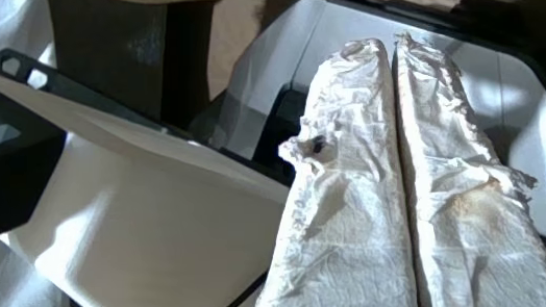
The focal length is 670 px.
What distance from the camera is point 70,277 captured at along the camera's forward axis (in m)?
0.30

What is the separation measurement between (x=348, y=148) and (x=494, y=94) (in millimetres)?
513

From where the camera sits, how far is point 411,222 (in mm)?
90

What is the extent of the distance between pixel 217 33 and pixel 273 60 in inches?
16.71

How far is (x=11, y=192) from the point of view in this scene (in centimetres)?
29.1

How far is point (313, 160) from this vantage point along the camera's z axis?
0.310 ft

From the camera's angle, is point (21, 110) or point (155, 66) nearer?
point (21, 110)

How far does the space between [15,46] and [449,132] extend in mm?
827

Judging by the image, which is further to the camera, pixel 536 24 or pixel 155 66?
pixel 155 66

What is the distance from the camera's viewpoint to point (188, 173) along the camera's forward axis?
1.144 ft

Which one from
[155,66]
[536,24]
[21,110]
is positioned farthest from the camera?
[155,66]

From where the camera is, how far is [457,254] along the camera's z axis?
0.271 ft

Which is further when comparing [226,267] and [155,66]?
[155,66]

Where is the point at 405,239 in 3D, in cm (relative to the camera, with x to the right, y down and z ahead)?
(1.7, 1.1, 8.5)

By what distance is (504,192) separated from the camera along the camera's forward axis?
90mm

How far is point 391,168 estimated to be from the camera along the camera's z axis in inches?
3.66

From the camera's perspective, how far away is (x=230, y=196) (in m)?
0.38

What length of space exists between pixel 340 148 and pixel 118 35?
92.2 cm

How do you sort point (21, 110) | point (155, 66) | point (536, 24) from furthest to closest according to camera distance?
point (155, 66) > point (536, 24) > point (21, 110)

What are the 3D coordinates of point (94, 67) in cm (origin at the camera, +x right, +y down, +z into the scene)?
(-25.0, -12.2, 95.8)

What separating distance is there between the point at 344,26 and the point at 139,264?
0.39 m

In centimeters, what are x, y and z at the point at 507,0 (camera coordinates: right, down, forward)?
(28.6, -18.6, 78.7)
